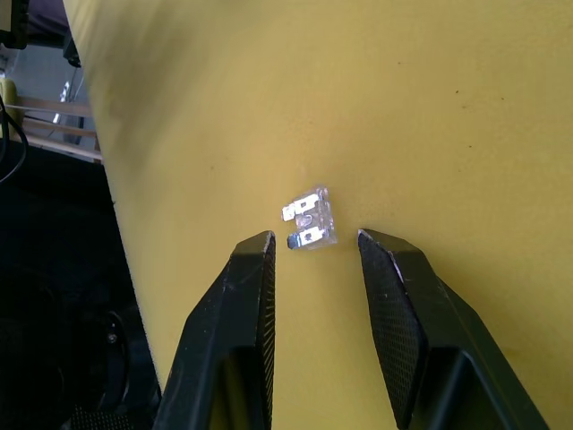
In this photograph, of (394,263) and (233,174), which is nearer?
(394,263)

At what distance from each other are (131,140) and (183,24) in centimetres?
8.1

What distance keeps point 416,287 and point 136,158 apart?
0.665 ft

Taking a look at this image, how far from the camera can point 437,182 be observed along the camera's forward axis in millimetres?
94

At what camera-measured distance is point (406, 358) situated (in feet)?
0.21

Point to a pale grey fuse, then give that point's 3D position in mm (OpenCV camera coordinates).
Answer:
(309, 221), at (7, 3, 114)

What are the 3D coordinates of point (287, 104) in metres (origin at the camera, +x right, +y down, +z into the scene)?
(0.000, -0.042, 0.136)

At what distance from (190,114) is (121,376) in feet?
0.66

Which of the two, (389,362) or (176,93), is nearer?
(389,362)

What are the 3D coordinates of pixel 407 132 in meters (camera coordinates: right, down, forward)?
(0.034, -0.023, 0.101)

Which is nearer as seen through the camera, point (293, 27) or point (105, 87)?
point (293, 27)

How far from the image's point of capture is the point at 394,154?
0.10 meters

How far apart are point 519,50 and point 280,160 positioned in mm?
80

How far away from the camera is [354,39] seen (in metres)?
0.12

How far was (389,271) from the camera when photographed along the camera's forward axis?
74mm

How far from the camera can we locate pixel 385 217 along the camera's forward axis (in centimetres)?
10.3

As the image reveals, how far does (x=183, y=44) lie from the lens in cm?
19.5

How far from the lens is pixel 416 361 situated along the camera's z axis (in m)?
0.06
